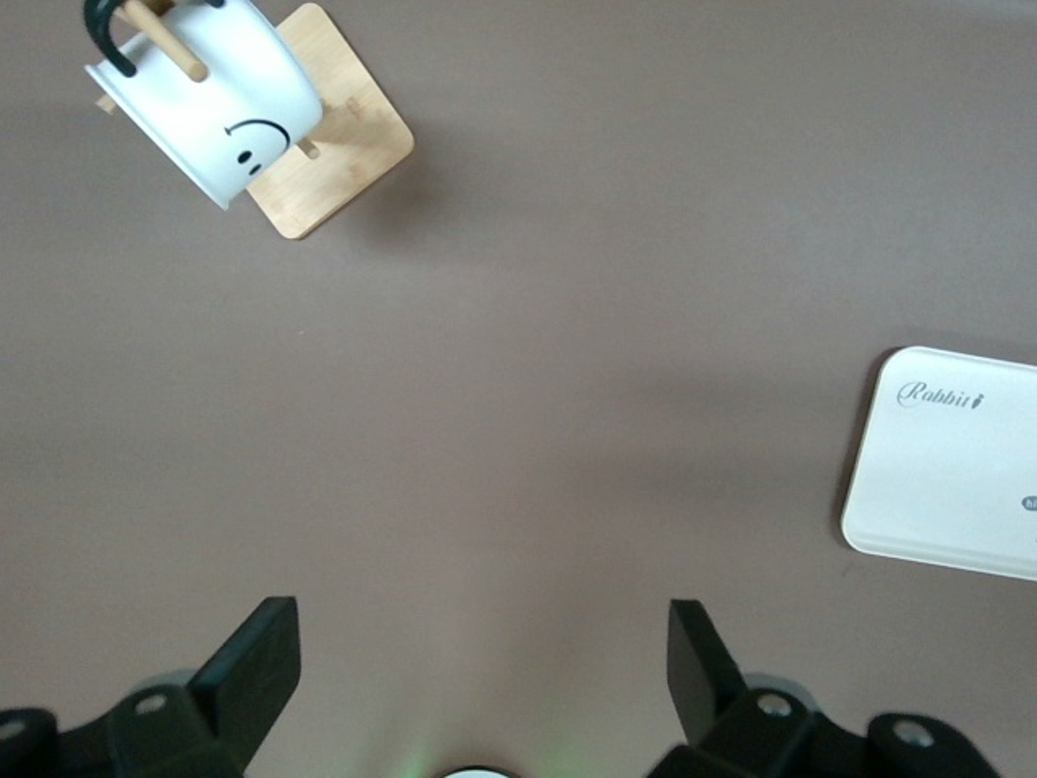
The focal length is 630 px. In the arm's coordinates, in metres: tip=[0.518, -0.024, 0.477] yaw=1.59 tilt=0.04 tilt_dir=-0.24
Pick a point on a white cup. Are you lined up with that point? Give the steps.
White cup: at (224, 128)
Where the gripper would land: (518, 397)
Gap right in the picture ≈ -0.145 m
Gap up in the picture ≈ 0.183 m
Picture right, in the arm's axes = (cos(yaw), sin(yaw)) = (cos(1.59), sin(1.59)) = (-0.019, 1.000)
Picture up, in the arm's axes = (-sin(yaw), cos(yaw)) = (-1.000, -0.019)
Move = gap right × picture right + gap up × picture up = -0.145 × (-0.019, 1.000) + 0.183 × (-1.000, -0.019) = (-0.180, -0.148) m
Goal = tip + move = (0.518, -0.024) + (-0.180, -0.148) = (0.338, -0.172) m
Distance to move = √((-0.180)² + (-0.148)²) = 0.233 m
Lined up (within 0.02 m)? 0.233 ≥ 0.02, so no
